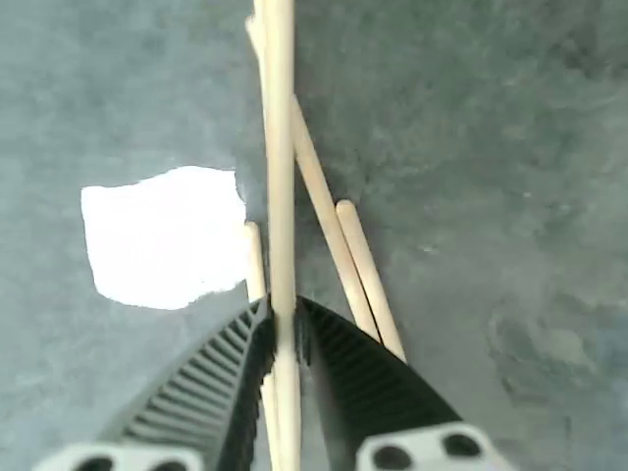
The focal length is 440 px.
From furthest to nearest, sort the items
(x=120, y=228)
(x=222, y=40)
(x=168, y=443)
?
1. (x=120, y=228)
2. (x=222, y=40)
3. (x=168, y=443)

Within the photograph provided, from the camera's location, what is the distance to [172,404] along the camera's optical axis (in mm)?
86

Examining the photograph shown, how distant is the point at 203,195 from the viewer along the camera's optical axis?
0.14 meters

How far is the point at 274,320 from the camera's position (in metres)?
0.13

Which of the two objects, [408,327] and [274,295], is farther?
[408,327]

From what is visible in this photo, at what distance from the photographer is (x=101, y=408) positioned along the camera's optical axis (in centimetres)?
16.9

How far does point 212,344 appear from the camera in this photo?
10.4 centimetres

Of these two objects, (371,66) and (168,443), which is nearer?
(168,443)

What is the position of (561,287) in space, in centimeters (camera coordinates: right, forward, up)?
(8.5, 15.2, -1.8)

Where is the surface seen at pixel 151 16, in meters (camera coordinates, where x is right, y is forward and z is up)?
(-0.042, 0.114, 0.056)

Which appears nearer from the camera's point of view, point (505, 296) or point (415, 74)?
point (415, 74)

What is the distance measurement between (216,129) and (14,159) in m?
0.06

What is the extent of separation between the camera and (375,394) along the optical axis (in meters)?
0.09

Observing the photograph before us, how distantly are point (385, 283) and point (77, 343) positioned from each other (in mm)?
110

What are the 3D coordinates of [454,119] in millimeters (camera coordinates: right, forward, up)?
(41, 128, 33)

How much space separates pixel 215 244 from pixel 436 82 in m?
0.08

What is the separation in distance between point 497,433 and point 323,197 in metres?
0.12

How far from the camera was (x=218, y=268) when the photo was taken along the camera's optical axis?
145 mm

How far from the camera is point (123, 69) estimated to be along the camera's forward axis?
0.12m

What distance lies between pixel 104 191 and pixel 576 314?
6.41 inches

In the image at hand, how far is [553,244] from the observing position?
0.15 meters

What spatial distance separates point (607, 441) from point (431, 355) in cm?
9.2

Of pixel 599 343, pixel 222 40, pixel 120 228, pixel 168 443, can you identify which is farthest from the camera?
pixel 599 343
